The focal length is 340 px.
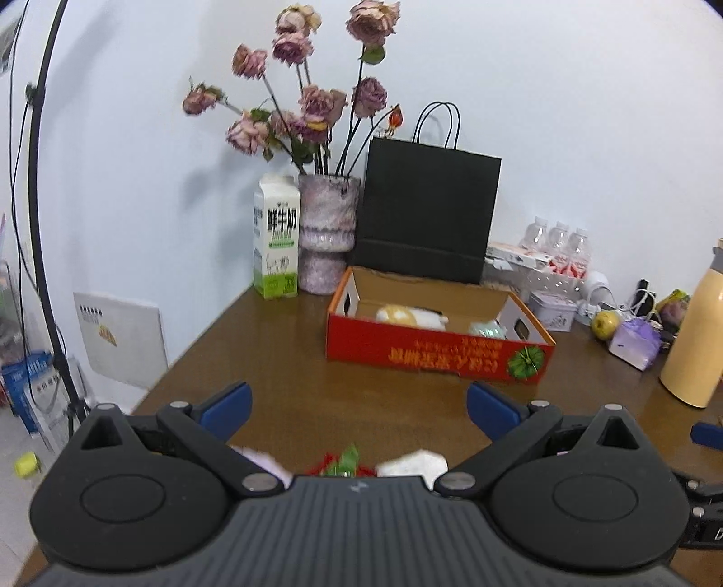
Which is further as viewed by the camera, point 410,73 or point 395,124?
point 410,73

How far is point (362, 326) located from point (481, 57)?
0.660 meters

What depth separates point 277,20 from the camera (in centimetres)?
40.7

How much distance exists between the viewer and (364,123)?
66.6cm

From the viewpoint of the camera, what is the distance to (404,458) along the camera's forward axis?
31.4 centimetres

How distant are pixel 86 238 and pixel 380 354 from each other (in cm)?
101.1

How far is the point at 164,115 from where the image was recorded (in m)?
0.670

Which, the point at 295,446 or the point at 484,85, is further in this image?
the point at 484,85

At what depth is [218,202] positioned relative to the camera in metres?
0.753

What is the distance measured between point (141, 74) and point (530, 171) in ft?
3.432

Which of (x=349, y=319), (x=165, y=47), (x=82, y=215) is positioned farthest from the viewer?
(x=82, y=215)

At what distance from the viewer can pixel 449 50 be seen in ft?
1.907

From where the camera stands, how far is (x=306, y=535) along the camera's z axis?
1.78 inches

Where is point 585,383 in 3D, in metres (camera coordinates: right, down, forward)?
(0.380, 0.138, 0.464)

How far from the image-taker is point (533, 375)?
448mm

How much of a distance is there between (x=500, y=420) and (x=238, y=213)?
78.1 centimetres

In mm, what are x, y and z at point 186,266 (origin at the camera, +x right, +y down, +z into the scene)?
(-465, -96, 820)

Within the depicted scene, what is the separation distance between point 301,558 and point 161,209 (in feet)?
3.070

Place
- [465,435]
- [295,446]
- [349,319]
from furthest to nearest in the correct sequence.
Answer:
[349,319]
[465,435]
[295,446]

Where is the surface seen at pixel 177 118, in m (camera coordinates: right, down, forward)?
(-0.463, -0.465, 0.674)

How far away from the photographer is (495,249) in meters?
0.648

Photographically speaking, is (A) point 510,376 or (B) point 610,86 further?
(B) point 610,86

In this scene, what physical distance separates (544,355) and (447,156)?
1.297 ft
